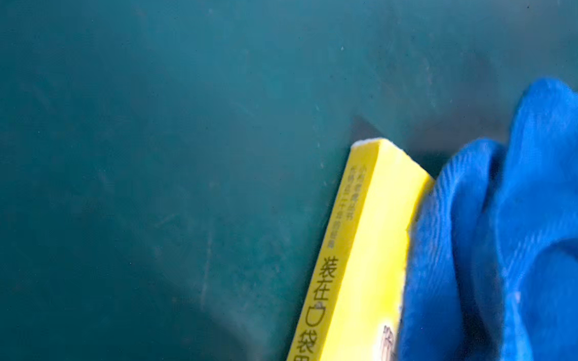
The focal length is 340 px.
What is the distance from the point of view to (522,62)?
0.19m

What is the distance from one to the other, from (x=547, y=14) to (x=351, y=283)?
0.21 metres

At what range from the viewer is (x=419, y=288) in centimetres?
10.2

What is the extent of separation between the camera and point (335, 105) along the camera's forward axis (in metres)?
0.11

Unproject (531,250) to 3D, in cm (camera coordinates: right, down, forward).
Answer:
(7.5, 2.1, 10.4)

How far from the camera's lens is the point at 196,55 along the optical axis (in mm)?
87

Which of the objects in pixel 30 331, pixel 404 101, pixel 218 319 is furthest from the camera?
pixel 404 101

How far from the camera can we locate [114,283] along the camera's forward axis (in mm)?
74

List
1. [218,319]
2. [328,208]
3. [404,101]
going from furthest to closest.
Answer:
[404,101], [328,208], [218,319]

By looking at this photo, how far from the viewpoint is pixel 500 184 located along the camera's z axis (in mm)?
112

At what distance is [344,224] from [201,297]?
0.04 meters

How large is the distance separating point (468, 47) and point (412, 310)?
117 millimetres

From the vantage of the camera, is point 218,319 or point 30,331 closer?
point 30,331

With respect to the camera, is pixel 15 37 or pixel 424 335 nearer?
pixel 15 37

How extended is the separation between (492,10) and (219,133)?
0.15 meters

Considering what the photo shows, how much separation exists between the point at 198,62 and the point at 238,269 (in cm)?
5.0

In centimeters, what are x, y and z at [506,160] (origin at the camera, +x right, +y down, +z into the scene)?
(7.3, -0.6, 11.5)

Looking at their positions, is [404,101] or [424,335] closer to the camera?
[424,335]

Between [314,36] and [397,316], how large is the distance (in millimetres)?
83

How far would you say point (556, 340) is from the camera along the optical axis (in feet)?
0.32

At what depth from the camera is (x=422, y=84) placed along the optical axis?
0.458ft

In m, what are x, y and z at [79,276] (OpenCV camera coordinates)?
(-0.044, 0.019, 0.070)

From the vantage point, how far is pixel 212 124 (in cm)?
8.9
